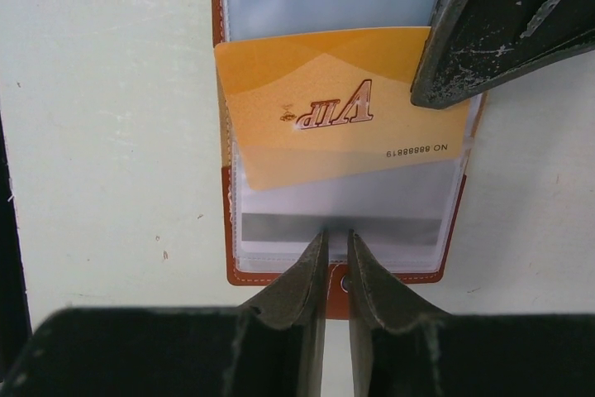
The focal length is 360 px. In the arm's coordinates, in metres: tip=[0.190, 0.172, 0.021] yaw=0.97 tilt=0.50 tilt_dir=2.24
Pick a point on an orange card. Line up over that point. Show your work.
Orange card: at (318, 141)
Spot straight below the gripper: (332, 223)
Error right in the image ≈ -0.007 m
Error up in the image ≈ 0.042 m
Image right, in the arm's axes = (cos(yaw), sin(yaw)) = (cos(0.97), sin(0.97)) = (0.565, 0.825)
Image up, in the arm's axes = (-sin(yaw), cos(yaw)) = (-0.825, 0.565)
Move = error right · image right + error up · image up = -0.007 · (0.565, 0.825) + 0.042 · (-0.825, 0.565) = (-0.039, 0.018) m
Goal = tip + move = (0.190, 0.172) + (-0.039, 0.018) = (0.151, 0.190) m
Distance to move = √((-0.039)² + 0.018²) = 0.043 m
Lined up already (within 0.02 m)? 0.043 ≥ 0.02, so no
